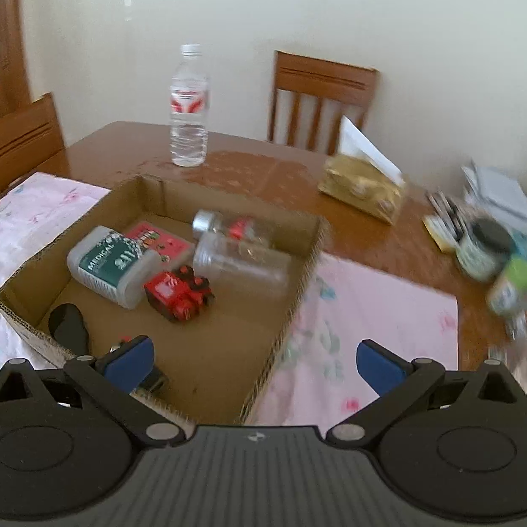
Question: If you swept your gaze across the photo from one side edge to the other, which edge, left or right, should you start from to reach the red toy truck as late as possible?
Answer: right

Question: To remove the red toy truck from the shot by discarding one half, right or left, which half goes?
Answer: left

